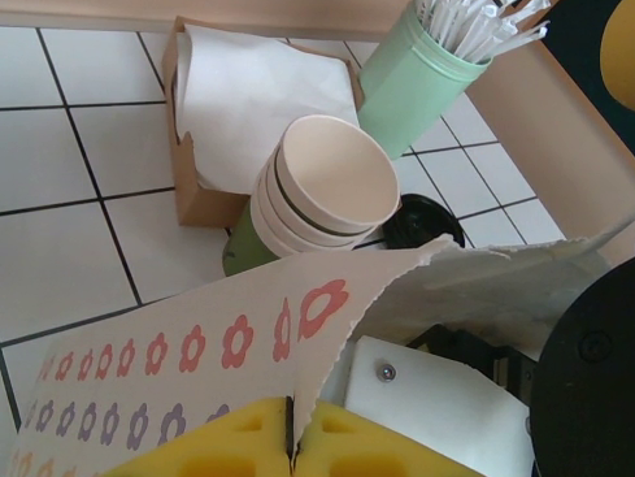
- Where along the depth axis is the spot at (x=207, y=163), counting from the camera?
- Somewhere near 41.7 cm.
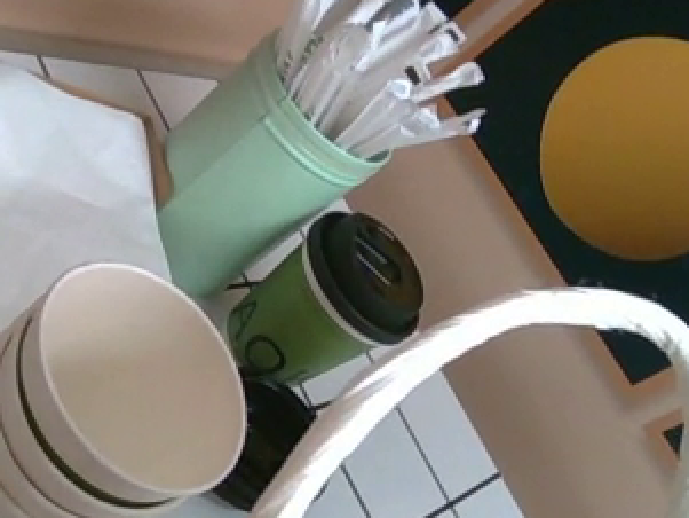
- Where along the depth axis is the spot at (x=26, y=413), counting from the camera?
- Somewhere near 27.8 cm.
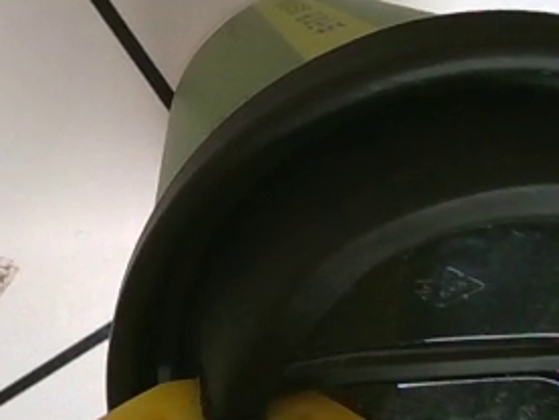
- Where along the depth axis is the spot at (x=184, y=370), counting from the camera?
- Somewhere near 9.7 cm.
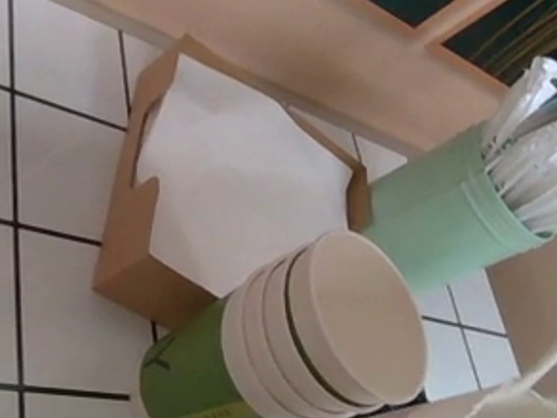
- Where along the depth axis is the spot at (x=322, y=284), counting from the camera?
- Somewhere near 35.8 cm.
